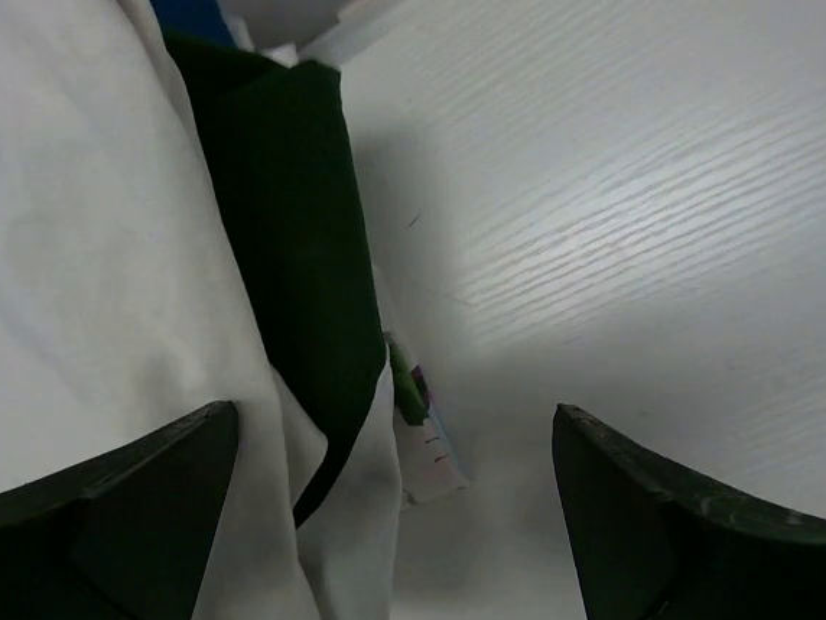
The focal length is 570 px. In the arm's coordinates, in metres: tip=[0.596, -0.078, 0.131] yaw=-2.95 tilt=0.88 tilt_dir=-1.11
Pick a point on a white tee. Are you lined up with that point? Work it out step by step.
White tee: pixel (91, 275)
Going straight down, the gripper lands at: (479, 378)
Error right in the image ≈ -0.079 m
Error up in the image ≈ 0.038 m
Image right, in the arm's axes = (cos(yaw), sin(yaw)) = (cos(-2.95), sin(-2.95)) = (-0.982, -0.190)
Image up, in the arm's axes = (-sin(yaw), cos(yaw)) = (0.190, -0.982)
Move = error right × image right + error up × image up = -0.079 × (-0.982, -0.190) + 0.038 × (0.190, -0.982) = (0.085, -0.022) m
Target = tip + move = (0.596, -0.078) + (0.085, -0.022) = (0.681, -0.100) m
Distance to move = √(0.085² + (-0.022)²) = 0.088 m
Lined up (within 0.02 m)? 0.088 ≥ 0.02, so no
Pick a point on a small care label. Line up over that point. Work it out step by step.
Small care label: pixel (432, 451)
Going straight down, the gripper lands at: (479, 378)
Error right in the image ≈ -0.016 m
Error up in the image ≈ -0.030 m
Image right, in the arm's axes = (cos(yaw), sin(yaw)) = (cos(-2.95), sin(-2.95)) = (-0.982, -0.190)
Image up, in the arm's axes = (-sin(yaw), cos(yaw)) = (0.190, -0.982)
Move = error right × image right + error up × image up = -0.016 × (-0.982, -0.190) + (-0.030) × (0.190, -0.982) = (0.010, 0.033) m
Target = tip + move = (0.596, -0.078) + (0.010, 0.033) = (0.606, -0.045) m
Distance to move = √(0.010² + 0.033²) = 0.034 m
Lined up to begin with (within 0.02 m)? 0.034 ≥ 0.02, so no
